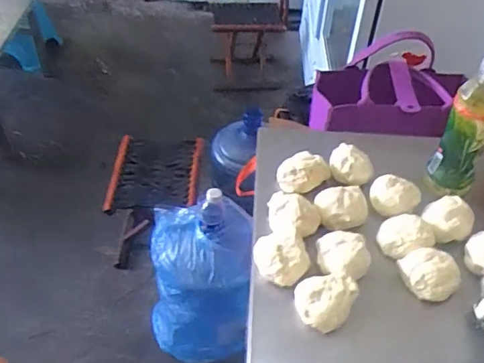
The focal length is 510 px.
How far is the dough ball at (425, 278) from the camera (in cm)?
65.7
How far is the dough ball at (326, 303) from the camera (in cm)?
62.8
